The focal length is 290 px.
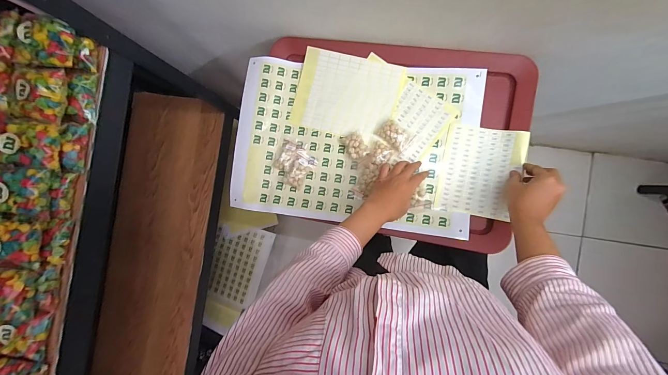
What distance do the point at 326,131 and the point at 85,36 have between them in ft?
1.351

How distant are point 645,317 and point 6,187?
6.025 feet

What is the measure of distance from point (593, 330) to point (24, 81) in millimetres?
752

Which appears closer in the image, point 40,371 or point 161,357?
point 40,371

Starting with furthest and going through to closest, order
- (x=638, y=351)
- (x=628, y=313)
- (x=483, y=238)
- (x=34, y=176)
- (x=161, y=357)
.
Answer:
(x=628, y=313)
(x=161, y=357)
(x=483, y=238)
(x=34, y=176)
(x=638, y=351)

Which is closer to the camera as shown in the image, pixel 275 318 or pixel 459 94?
pixel 275 318

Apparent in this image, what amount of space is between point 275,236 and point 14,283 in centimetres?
83.4

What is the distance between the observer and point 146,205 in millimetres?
868

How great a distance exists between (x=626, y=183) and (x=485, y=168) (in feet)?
3.242

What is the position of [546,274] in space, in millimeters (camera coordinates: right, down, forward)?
(256, 105, 348)

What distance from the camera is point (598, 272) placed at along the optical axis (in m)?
1.092

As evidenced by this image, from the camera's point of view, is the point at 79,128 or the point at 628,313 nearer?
the point at 79,128

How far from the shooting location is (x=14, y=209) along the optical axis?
1.352 feet

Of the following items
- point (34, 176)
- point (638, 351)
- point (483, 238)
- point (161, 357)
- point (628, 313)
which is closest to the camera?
point (638, 351)

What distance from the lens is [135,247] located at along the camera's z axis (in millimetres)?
876

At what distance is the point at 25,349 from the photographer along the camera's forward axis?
436 millimetres

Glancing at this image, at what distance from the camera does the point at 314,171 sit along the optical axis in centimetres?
59.7

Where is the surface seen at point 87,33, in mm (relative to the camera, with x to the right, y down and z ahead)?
(-373, -233, 436)

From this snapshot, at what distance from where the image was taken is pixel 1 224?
405 mm

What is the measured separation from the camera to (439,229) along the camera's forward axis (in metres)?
0.547

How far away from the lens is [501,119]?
54.2 cm

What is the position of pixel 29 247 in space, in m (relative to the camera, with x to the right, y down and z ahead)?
(-0.434, 0.085, 0.411)

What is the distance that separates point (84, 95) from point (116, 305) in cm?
73.8
